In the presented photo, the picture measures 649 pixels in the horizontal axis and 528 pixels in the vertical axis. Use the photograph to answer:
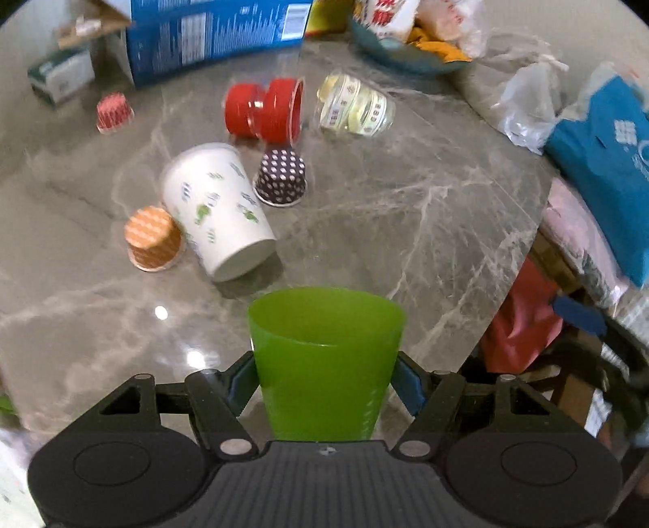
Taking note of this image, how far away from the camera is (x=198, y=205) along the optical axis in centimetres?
17.8

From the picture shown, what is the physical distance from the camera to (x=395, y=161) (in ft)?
1.052

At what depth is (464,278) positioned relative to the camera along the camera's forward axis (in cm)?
27.6

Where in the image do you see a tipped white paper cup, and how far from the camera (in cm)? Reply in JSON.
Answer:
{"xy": [219, 211], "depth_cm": 17.9}

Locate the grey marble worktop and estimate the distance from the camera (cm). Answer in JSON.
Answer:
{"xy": [405, 211], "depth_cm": 29.2}

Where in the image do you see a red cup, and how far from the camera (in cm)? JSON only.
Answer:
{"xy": [267, 110], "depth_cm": 23.7}

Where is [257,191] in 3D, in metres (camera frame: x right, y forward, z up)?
(-0.060, 0.257, 0.086)

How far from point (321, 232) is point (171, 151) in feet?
0.595

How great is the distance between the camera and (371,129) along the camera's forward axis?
298 mm

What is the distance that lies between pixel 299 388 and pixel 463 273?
229 mm

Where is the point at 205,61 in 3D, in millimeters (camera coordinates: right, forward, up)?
(-180, 338, 345)

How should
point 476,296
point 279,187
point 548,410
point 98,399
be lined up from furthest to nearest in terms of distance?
point 476,296 > point 279,187 > point 98,399 > point 548,410

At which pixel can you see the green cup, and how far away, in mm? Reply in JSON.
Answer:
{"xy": [324, 365], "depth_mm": 104}

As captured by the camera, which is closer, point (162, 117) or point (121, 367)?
point (121, 367)

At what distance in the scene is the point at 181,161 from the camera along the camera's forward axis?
179 mm

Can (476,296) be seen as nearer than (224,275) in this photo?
No

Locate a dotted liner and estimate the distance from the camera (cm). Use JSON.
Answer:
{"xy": [279, 176], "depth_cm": 23.6}

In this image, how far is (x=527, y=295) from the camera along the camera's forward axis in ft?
1.976

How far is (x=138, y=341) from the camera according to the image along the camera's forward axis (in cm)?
18.9

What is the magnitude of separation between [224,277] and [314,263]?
0.075 metres

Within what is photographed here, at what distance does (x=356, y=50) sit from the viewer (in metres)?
0.448

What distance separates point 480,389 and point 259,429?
15.2cm
